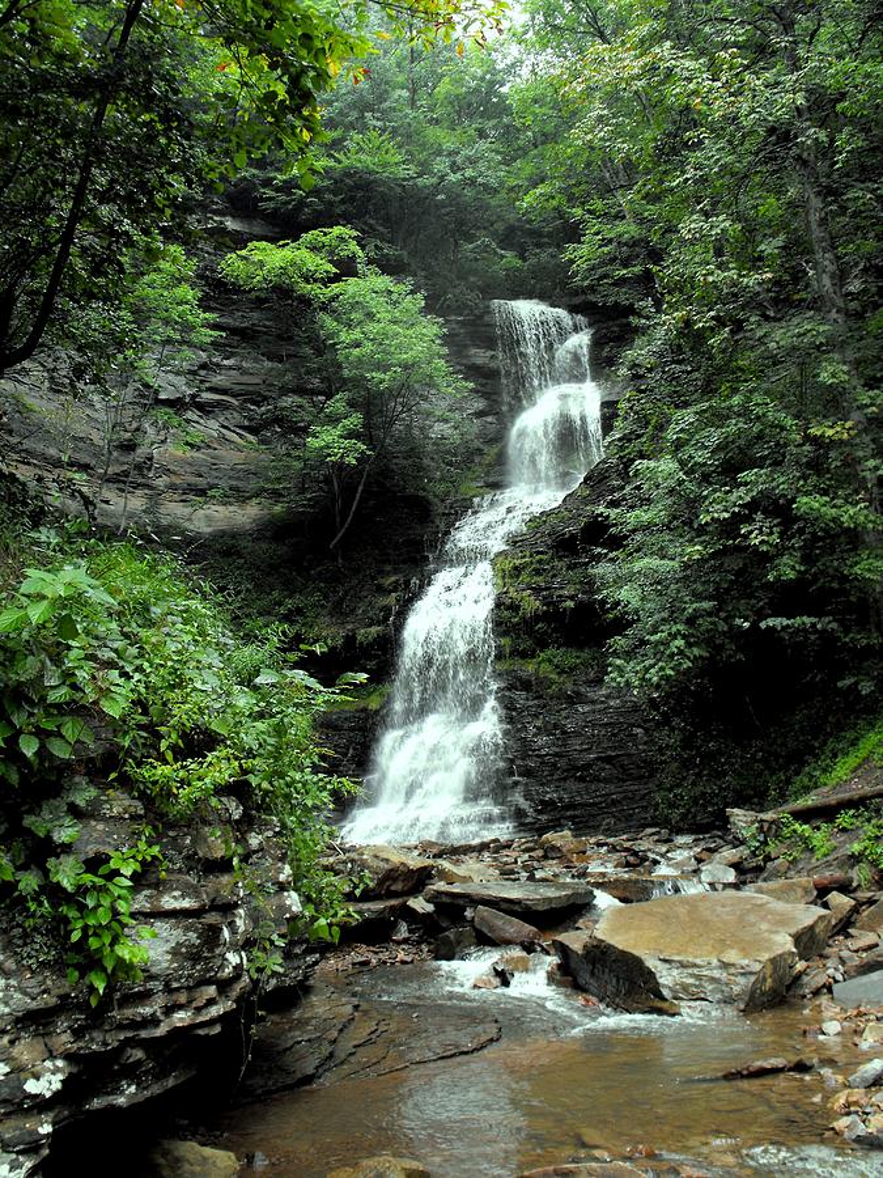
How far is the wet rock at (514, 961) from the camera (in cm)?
628.1
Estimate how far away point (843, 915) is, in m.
5.951
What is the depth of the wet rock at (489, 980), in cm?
607.8
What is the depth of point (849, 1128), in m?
3.042
